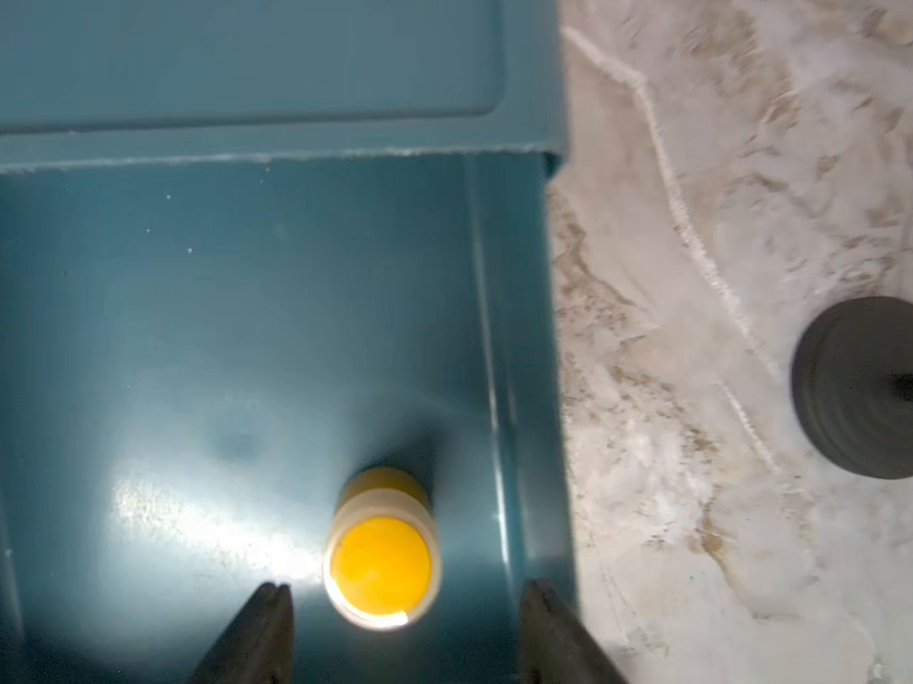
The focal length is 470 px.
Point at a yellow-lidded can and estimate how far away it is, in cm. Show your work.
Position in the image: (382, 557)
Endpoints: (324, 556), (437, 541)
Apparent size = √((437 − 324)² + (556 − 541)²) = 114 px
Real size ≈ 3.2 cm
Depth = focal length × real size ÷ apparent size = 470 × 3.2 ÷ 114 = 13.2 cm
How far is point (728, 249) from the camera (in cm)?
32.4
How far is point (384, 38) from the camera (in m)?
0.09
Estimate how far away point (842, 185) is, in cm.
32.8
